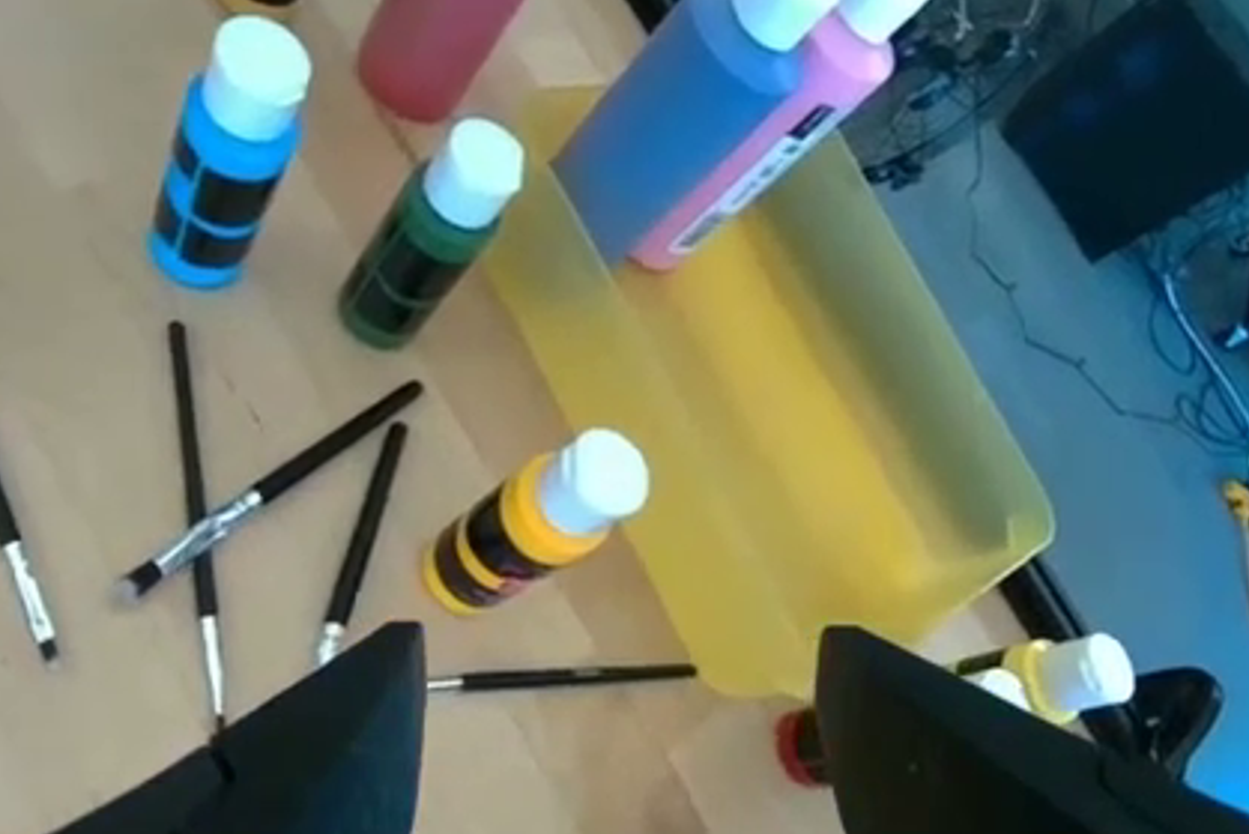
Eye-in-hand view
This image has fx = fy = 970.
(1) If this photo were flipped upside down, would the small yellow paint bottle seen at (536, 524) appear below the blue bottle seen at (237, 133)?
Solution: No
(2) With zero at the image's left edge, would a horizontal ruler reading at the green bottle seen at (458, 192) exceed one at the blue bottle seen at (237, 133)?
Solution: Yes
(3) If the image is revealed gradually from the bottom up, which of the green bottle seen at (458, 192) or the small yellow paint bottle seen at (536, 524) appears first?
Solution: The small yellow paint bottle
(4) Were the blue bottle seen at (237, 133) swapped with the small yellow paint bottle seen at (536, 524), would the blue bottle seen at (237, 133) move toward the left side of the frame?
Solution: No
